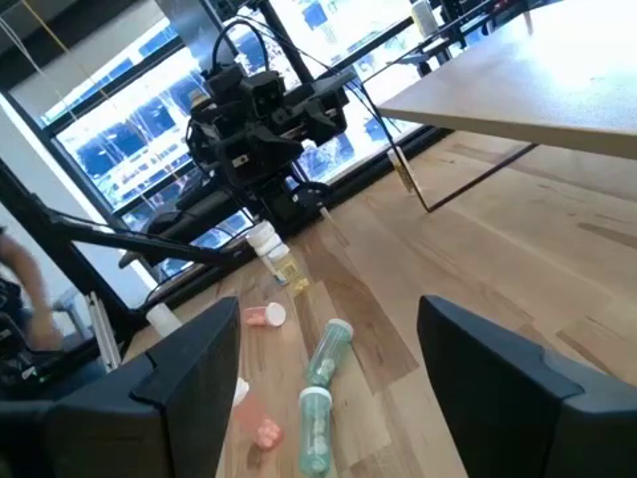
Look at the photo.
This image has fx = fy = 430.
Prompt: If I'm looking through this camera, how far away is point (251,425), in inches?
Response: 14.5 inches

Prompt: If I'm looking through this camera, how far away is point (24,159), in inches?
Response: 100.7 inches

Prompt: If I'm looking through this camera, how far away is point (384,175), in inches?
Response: 30.2 inches

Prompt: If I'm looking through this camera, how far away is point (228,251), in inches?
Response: 29.8 inches

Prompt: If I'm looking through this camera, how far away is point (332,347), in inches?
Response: 15.9 inches

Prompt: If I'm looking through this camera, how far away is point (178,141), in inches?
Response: 118.8 inches

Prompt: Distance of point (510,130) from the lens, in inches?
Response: 9.7 inches

